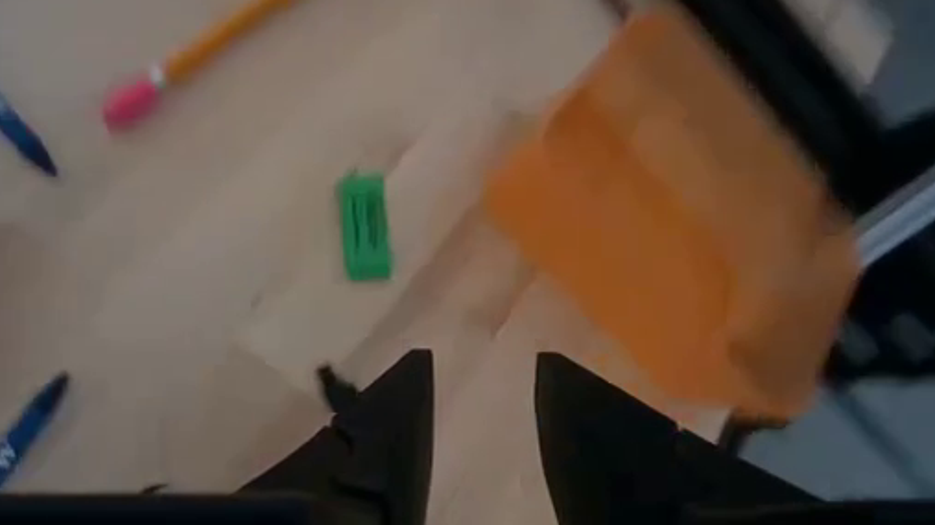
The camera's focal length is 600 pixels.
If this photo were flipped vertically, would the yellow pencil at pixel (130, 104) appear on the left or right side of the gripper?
left
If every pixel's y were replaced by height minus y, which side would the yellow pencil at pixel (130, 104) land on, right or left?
left
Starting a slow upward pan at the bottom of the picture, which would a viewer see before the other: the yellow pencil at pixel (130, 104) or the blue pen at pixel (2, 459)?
the blue pen
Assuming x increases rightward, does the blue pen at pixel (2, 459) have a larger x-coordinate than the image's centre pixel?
no
